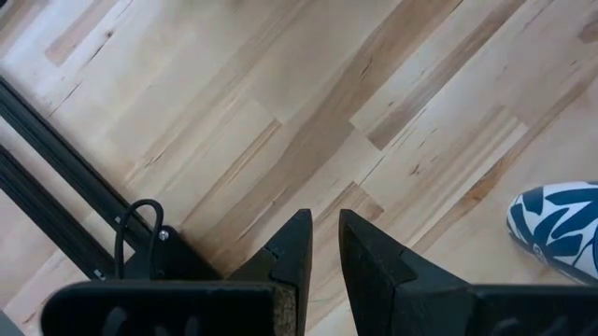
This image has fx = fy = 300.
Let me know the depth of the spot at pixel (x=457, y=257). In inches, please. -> 11.6
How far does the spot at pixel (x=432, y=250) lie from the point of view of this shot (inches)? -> 11.6
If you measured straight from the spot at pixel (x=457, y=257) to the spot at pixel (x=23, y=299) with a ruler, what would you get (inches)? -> 18.0
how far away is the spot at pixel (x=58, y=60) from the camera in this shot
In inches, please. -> 12.6
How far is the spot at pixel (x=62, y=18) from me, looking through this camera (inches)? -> 12.6
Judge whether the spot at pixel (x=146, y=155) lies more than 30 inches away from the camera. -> no
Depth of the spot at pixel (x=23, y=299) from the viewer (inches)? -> 12.7
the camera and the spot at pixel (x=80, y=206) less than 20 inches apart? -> yes
